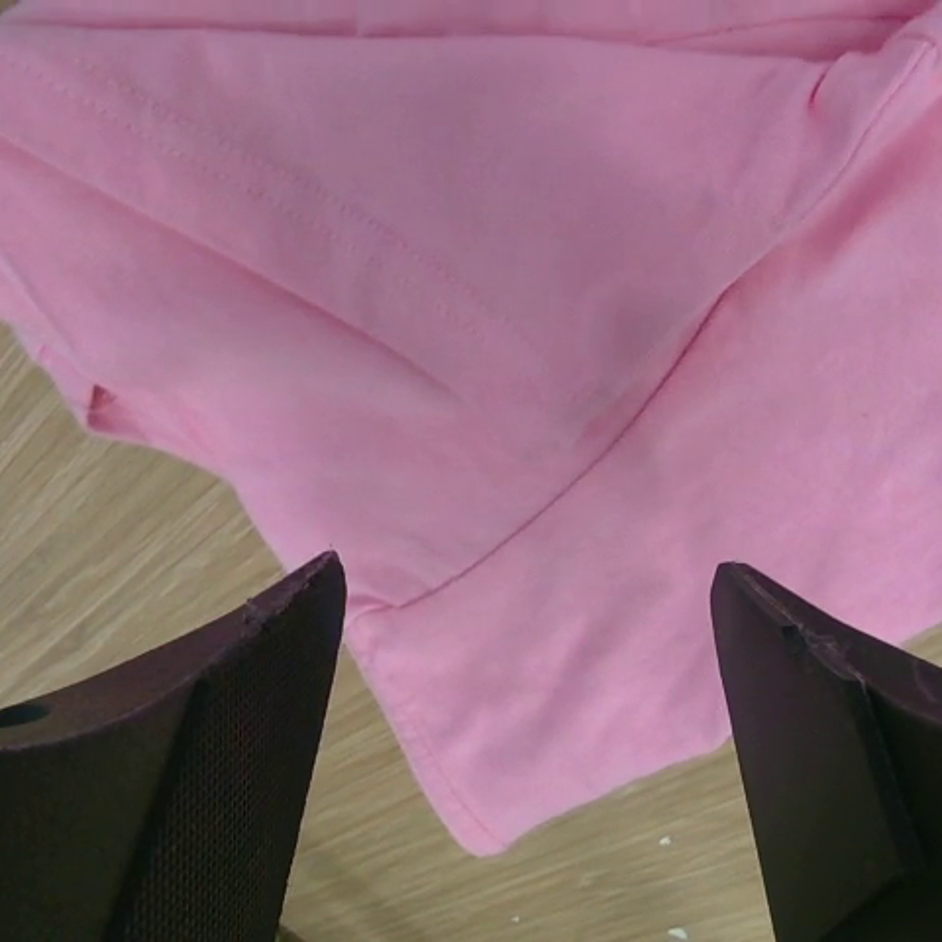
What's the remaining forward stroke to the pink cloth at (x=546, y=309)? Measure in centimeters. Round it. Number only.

6

